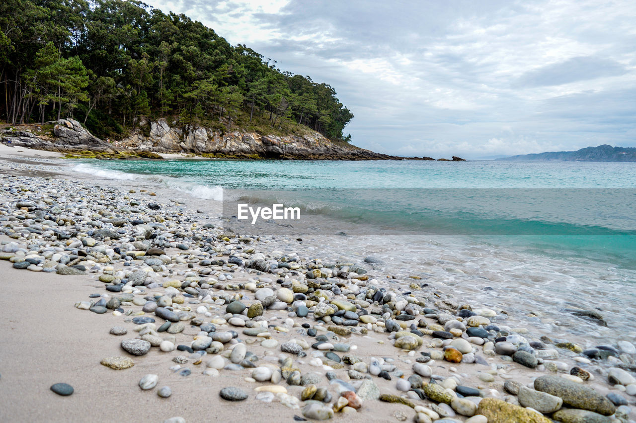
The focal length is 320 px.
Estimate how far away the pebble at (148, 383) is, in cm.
186.4
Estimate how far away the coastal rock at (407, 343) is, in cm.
284.2
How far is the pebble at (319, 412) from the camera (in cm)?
176.1
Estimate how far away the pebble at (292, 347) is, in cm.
255.7
